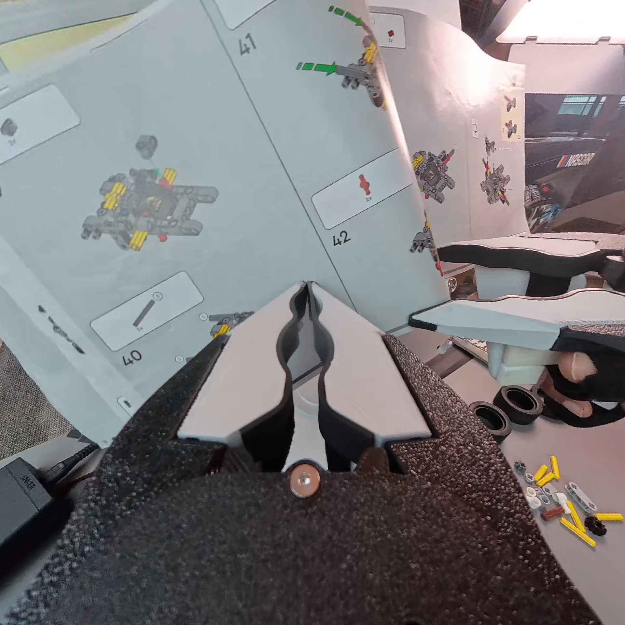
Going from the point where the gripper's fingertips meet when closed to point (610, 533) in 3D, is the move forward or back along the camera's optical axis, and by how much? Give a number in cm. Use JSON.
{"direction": "forward", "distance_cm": 7.6}

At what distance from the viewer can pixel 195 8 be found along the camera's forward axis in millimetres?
121

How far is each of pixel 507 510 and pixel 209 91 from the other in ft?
0.61

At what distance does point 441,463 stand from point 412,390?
0.02 meters

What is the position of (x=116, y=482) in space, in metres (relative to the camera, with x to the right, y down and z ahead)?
(-0.041, 0.035, 0.055)

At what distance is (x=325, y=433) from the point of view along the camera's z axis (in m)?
0.08

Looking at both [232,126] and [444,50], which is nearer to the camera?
[232,126]

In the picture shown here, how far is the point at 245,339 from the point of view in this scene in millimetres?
95

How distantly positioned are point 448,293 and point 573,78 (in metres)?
0.49

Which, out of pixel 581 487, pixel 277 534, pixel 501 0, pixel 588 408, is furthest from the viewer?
pixel 501 0

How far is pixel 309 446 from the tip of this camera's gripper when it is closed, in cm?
20.3

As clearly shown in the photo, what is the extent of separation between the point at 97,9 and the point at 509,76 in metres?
0.34

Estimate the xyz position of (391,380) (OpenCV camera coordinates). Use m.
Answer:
(0.024, 0.020, 0.078)

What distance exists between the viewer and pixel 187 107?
0.13 m

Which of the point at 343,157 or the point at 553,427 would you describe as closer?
the point at 343,157

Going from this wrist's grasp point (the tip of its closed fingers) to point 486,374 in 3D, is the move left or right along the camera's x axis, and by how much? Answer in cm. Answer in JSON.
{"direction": "right", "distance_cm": 24.4}

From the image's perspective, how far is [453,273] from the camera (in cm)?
24.9

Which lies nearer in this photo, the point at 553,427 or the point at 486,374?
the point at 553,427

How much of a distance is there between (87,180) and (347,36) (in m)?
0.14

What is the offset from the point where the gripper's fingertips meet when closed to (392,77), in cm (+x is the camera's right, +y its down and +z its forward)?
(5.7, -15.4, 3.6)

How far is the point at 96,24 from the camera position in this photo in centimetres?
11.4

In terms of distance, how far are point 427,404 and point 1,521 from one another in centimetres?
33.6

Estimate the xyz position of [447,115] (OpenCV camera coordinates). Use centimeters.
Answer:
(11.4, -16.6, 22.1)

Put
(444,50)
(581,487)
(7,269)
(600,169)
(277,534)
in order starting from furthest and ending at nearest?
(600,169) → (581,487) → (444,50) → (7,269) → (277,534)

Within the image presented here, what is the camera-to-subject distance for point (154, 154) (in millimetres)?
121

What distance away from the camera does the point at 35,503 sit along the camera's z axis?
216 mm

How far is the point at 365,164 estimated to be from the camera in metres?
0.13
